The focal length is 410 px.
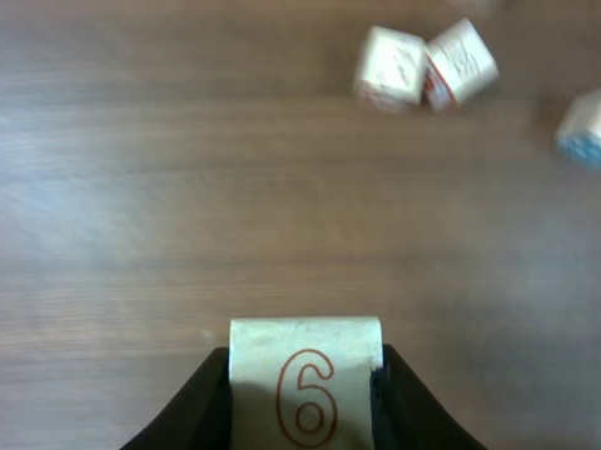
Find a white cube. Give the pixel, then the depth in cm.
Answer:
(306,344), 8.2 cm

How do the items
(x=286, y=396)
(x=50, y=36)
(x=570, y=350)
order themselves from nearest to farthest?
(x=286, y=396) → (x=50, y=36) → (x=570, y=350)

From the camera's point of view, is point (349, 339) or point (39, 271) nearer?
point (349, 339)

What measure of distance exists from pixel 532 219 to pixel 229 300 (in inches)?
7.78

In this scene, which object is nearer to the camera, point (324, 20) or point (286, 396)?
point (286, 396)

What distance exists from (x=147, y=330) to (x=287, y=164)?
132 mm

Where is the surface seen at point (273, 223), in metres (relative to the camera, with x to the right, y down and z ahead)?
(-0.016, -0.001, 0.248)

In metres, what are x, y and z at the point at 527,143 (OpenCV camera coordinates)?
(0.144, -0.052, 0.254)

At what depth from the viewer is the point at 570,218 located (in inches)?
10.11

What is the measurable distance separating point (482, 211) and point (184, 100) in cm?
19.6

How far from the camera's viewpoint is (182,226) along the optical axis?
0.805ft

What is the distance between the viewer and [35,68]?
238mm

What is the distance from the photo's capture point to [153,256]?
24.5 centimetres

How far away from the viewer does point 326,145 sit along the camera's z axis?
9.75 inches

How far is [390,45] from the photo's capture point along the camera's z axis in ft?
0.71

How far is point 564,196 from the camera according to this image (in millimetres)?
256

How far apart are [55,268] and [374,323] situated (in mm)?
227

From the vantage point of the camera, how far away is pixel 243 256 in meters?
0.25
